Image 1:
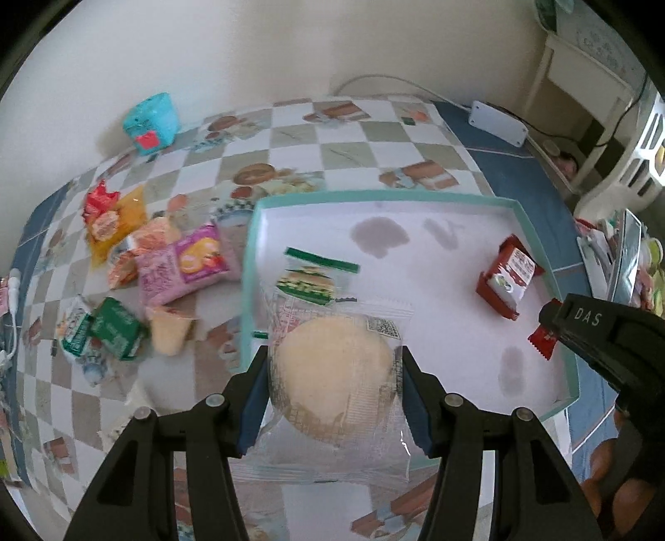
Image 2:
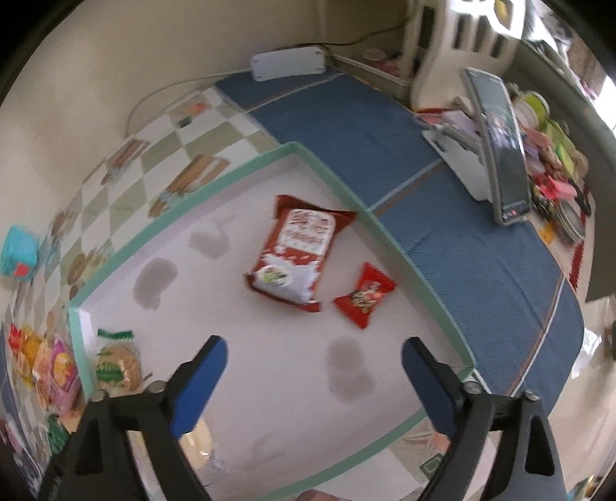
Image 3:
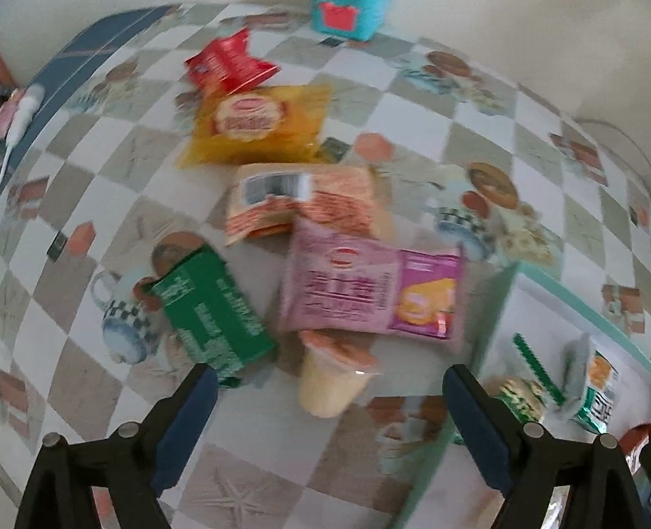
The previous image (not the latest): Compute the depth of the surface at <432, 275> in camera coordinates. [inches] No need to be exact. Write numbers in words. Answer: seven inches
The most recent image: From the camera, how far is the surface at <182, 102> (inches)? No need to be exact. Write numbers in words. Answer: nine inches
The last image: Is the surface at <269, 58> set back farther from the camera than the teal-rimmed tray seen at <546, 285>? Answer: yes
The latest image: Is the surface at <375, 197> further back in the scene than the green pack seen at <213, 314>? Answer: yes
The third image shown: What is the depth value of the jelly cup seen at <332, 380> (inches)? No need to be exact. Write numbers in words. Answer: five inches
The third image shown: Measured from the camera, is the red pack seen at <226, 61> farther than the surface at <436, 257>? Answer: yes
